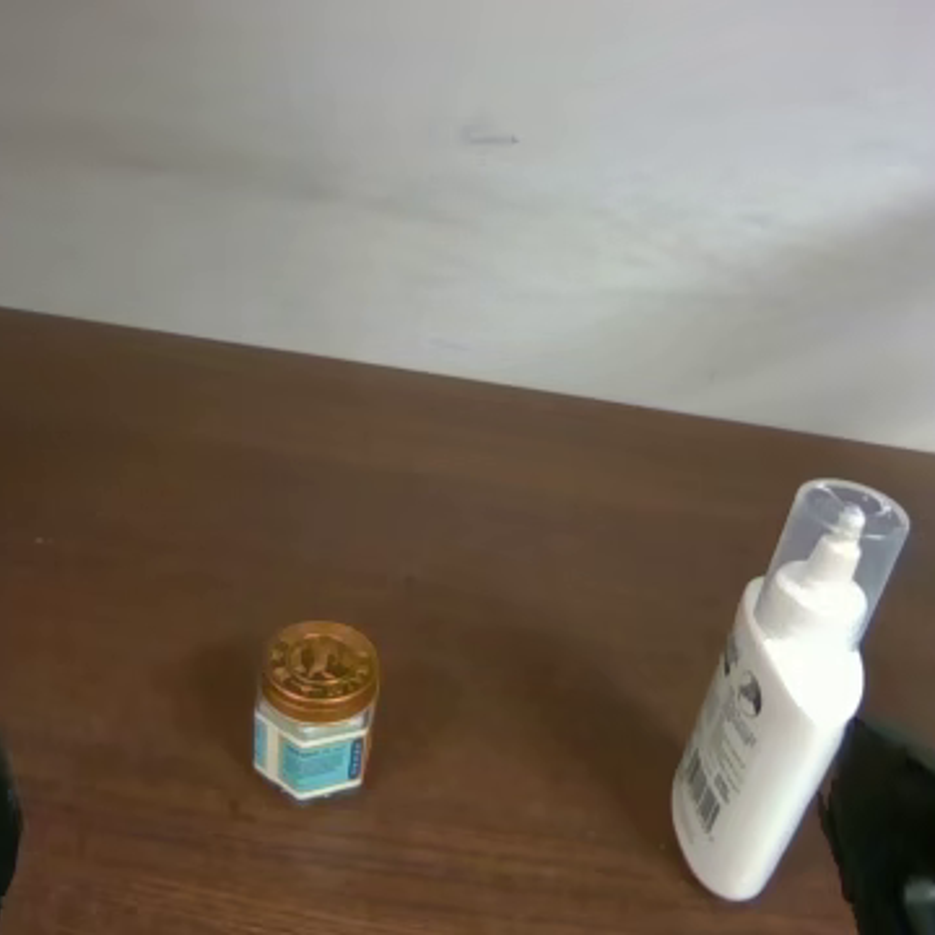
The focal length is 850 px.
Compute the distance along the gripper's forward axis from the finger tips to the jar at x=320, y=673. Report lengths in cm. About 14.8 cm along the axis.
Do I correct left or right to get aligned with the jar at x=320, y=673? Left, judging by the image.
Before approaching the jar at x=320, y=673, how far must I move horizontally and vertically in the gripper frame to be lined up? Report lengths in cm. To center the jar at x=320, y=673 on the tool axis, the gripper moves 3.6 cm to the left and 11.0 cm down.
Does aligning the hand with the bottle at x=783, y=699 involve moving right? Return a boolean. true
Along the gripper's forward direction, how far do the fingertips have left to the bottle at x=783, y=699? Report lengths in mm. 109 mm ahead.
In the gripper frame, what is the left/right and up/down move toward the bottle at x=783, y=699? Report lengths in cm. You'd move 9.8 cm to the right and 8.6 cm down.
